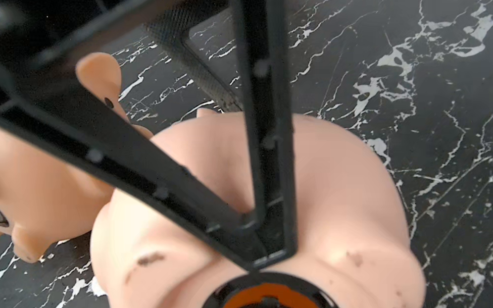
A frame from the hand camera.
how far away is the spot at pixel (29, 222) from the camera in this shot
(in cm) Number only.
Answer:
19.2
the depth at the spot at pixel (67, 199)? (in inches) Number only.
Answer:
7.7
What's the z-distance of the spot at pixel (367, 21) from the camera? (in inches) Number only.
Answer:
11.5
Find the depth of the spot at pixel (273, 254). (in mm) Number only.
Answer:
85
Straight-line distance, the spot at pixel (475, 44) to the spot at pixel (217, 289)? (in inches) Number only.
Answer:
10.0
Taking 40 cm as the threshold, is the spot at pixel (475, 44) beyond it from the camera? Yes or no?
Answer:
no
